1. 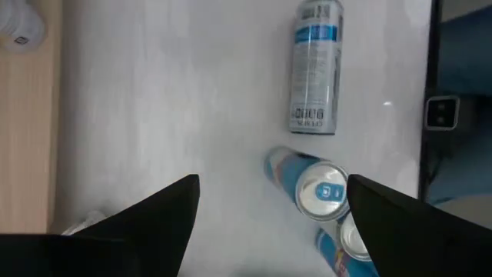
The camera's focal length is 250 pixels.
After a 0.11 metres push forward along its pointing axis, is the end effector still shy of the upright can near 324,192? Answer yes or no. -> no
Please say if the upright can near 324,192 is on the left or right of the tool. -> right
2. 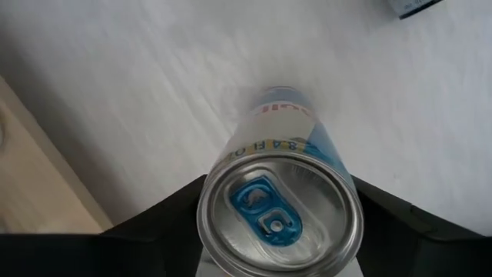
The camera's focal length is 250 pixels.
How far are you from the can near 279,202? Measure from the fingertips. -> about 0.036 metres
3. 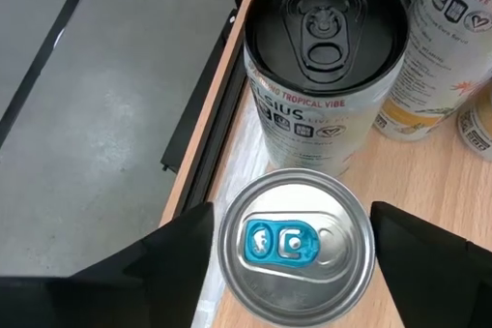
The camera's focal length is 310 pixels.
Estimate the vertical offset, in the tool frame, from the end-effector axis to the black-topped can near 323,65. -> up 0.050 metres
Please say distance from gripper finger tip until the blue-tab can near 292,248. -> about 0.012 metres
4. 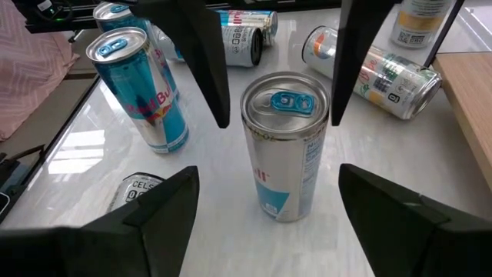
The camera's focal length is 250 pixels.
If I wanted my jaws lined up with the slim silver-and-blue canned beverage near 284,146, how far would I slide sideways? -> right 0.012 metres
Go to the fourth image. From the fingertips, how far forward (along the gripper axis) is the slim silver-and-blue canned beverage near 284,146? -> about 0.034 metres
